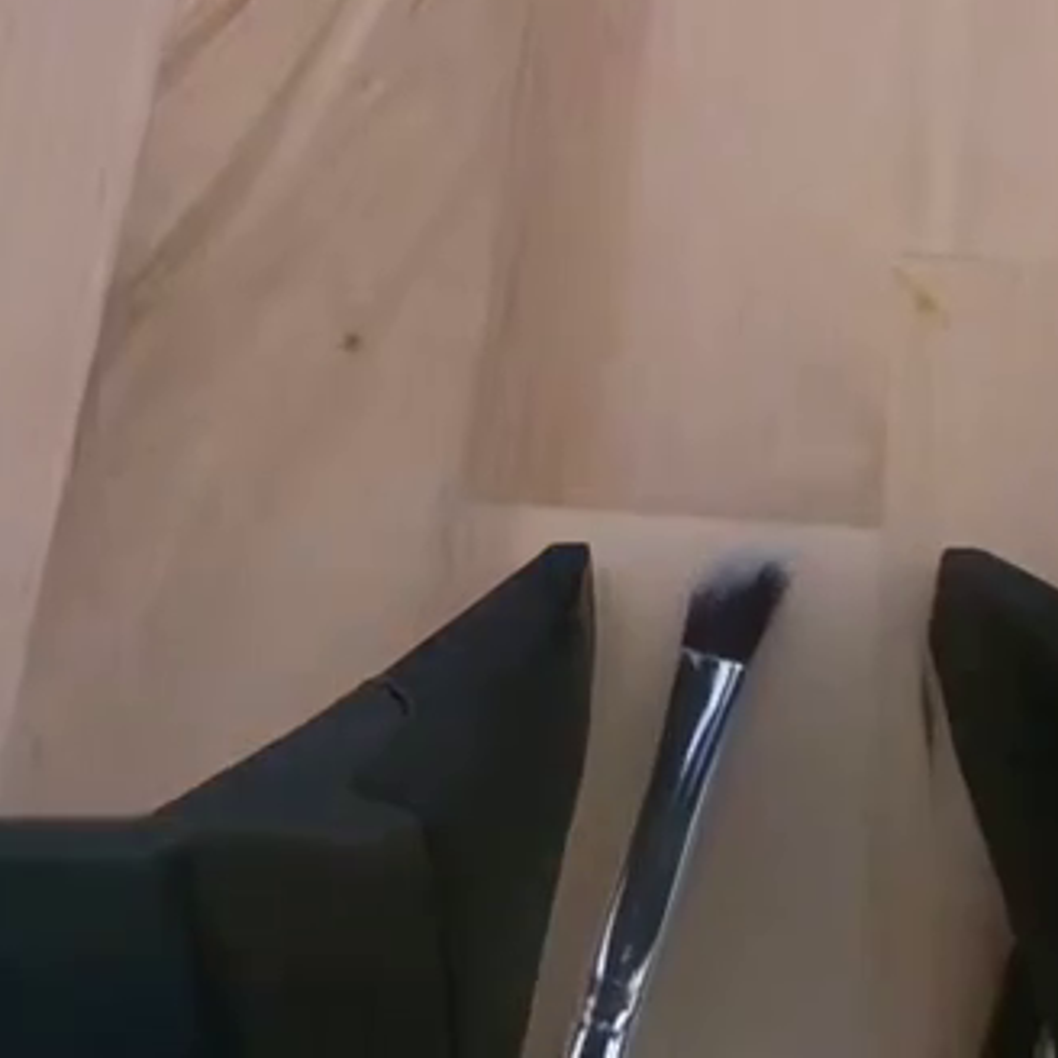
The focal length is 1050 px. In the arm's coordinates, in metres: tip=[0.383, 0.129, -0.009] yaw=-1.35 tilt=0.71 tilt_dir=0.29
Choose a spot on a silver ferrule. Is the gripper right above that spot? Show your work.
Silver ferrule: pixel (669, 785)
Where the gripper would land: (785, 660)
Offset right in the picture ~ -0.012 m
Offset up in the picture ~ -0.013 m
Picture right, in the arm's axes = (cos(yaw), sin(yaw)) = (cos(-1.35), sin(-1.35)) = (0.219, -0.976)
Picture up, in the arm's axes = (-sin(yaw), cos(yaw)) = (0.976, 0.219)
Move = offset right * picture right + offset up * picture up = -0.012 * (0.219, -0.976) + (-0.013) * (0.976, 0.219) = (-0.015, 0.009) m
New position = tip + move = (0.383, 0.129) + (-0.015, 0.009) = (0.368, 0.138) m
Distance to move = sqrt((-0.015)**2 + 0.009**2) = 0.017 m
Lined up (within 0.02 m)? 0.017 < 0.02, so yes
